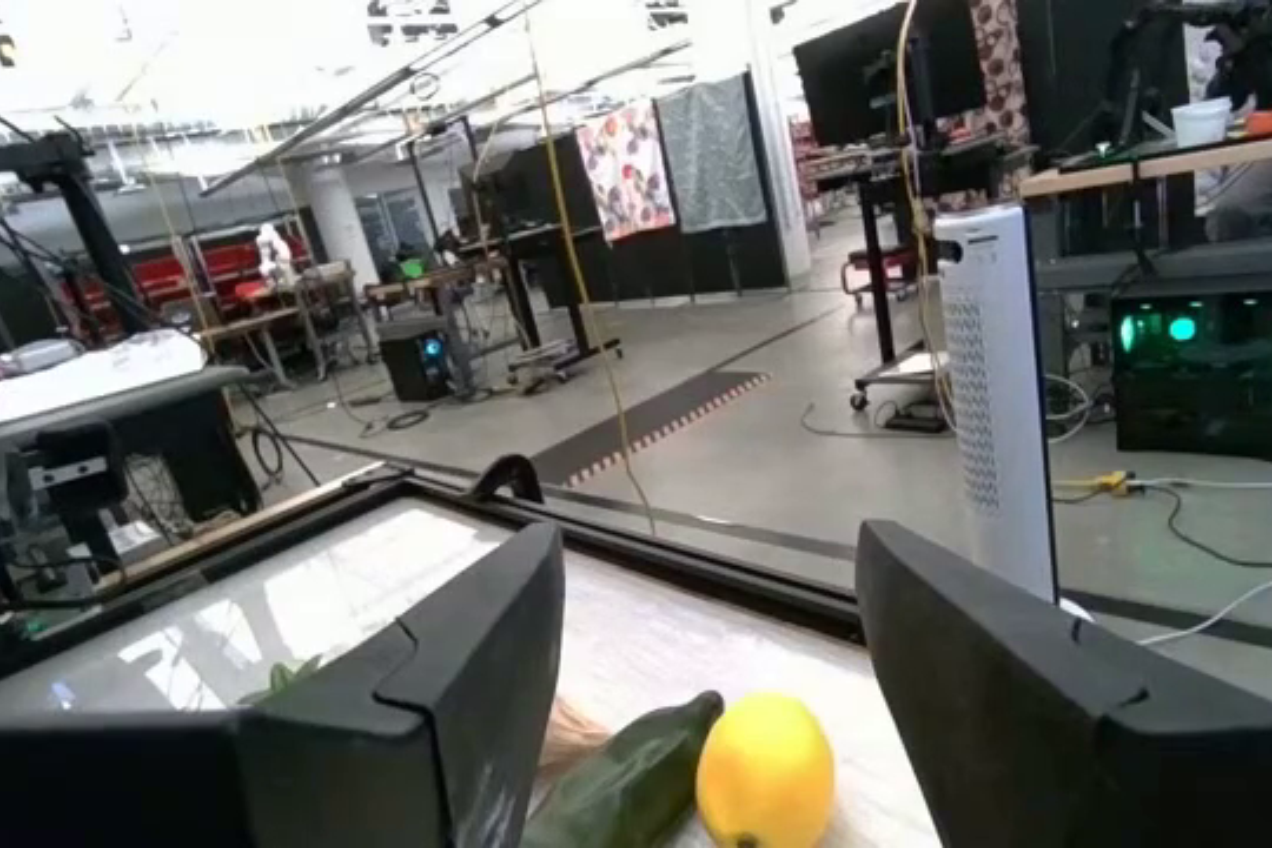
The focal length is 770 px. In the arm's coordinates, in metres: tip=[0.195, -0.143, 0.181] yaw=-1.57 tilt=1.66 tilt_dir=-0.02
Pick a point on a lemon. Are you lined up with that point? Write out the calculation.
Lemon: at (766, 771)
Spot straight below the gripper: below the image
Error right in the image ≈ 0.002 m
Error up in the image ≈ 0.128 m
Image right, in the arm's axes = (cos(yaw), sin(yaw)) = (cos(-1.57), sin(-1.57)) = (0.001, -1.000)
Image up, in the arm's axes = (-sin(yaw), cos(yaw)) = (1.000, 0.001)
Move = error right × image right + error up × image up = 0.002 × (0.001, -1.000) + 0.128 × (1.000, 0.001) = (0.128, -0.002) m
Target = tip + move = (0.195, -0.143) + (0.128, -0.002) = (0.323, -0.145) m
Distance to move = √(0.128² + (-0.002)²) = 0.128 m
Lined up (within 0.02 m)? 0.128 ≥ 0.02, so no
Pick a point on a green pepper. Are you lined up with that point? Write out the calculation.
Green pepper: at (637, 771)
Spot straight below the gripper: below the image
Error right in the image ≈ -0.049 m
Error up in the image ≈ 0.159 m
Image right, in the arm's axes = (cos(yaw), sin(yaw)) = (cos(-1.57), sin(-1.57)) = (0.001, -1.000)
Image up, in the arm's axes = (-sin(yaw), cos(yaw)) = (1.000, 0.001)
Move = error right × image right + error up × image up = -0.049 × (0.001, -1.000) + 0.159 × (1.000, 0.001) = (0.159, 0.049) m
Target = tip + move = (0.195, -0.143) + (0.159, 0.049) = (0.354, -0.094) m
Distance to move = √(0.159² + 0.049²) = 0.166 m
Lined up (within 0.02 m)? 0.166 ≥ 0.02, so no
